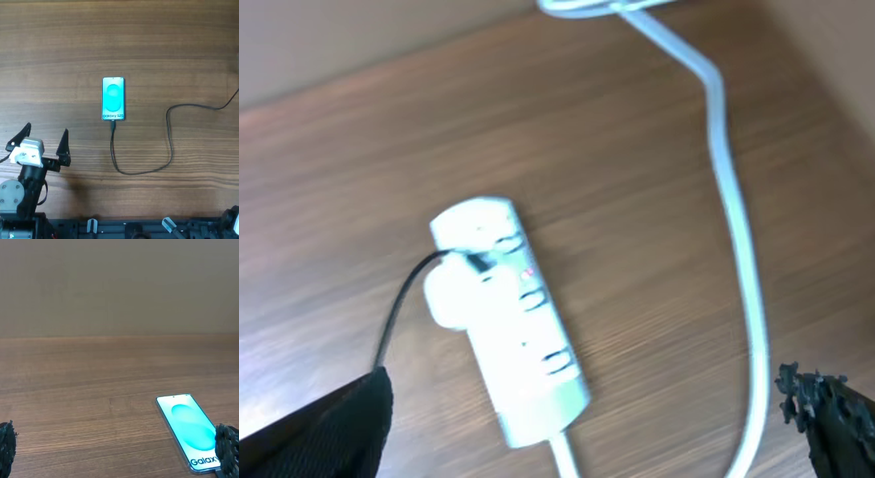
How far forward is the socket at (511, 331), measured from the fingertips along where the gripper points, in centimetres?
~21.0cm
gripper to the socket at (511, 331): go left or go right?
Left
